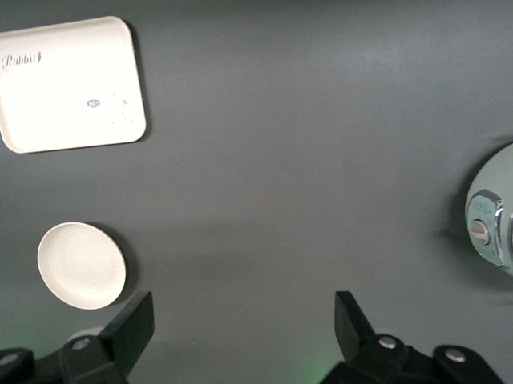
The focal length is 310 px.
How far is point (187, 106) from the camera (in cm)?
57.7
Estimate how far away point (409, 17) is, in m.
0.507
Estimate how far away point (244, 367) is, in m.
0.687
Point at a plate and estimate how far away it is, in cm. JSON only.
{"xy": [81, 262], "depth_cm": 66.8}
